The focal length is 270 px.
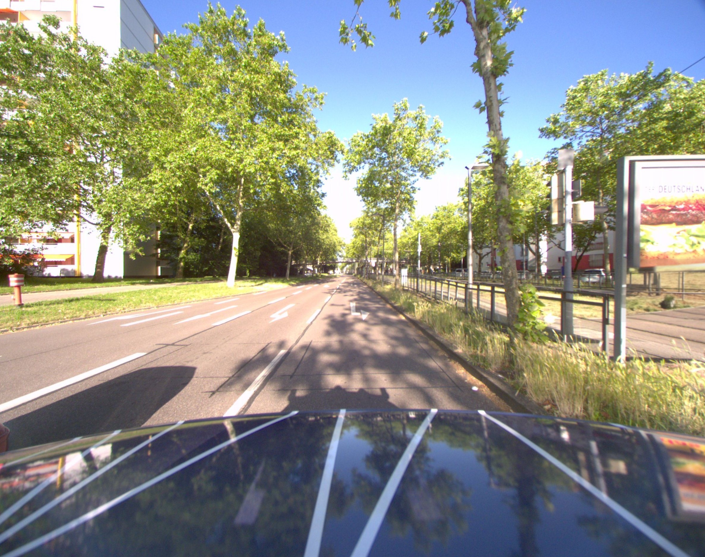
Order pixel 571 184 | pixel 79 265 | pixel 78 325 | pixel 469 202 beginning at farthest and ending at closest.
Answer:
pixel 79 265 > pixel 78 325 > pixel 469 202 > pixel 571 184

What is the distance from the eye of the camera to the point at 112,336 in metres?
7.60

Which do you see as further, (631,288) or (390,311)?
(390,311)

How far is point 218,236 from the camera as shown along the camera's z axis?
3894 cm

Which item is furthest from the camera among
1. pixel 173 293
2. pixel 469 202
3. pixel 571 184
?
pixel 173 293

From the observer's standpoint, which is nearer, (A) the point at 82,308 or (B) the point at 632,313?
(B) the point at 632,313

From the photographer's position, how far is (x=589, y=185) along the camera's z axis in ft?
68.5

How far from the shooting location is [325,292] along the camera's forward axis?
2216 cm

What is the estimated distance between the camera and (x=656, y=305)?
10.9ft

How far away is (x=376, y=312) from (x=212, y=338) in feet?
19.7

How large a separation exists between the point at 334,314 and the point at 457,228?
3656 cm

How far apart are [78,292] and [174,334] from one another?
1342 cm

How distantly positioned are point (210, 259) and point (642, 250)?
41088 millimetres

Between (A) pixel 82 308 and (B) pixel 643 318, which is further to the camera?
(A) pixel 82 308

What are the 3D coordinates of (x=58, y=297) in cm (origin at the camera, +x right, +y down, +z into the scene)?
(-1509, 95, 1319)

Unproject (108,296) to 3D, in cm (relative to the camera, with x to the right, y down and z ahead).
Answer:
(-1265, 93, 1343)

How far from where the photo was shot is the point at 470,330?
6691mm

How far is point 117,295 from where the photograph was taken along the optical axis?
46.1 feet

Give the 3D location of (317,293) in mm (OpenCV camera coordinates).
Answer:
(-2815, 1178, 20547)

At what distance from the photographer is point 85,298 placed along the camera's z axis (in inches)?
481

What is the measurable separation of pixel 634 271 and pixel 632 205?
2.55 ft

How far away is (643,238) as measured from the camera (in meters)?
3.26

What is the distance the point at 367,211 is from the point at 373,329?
818 inches
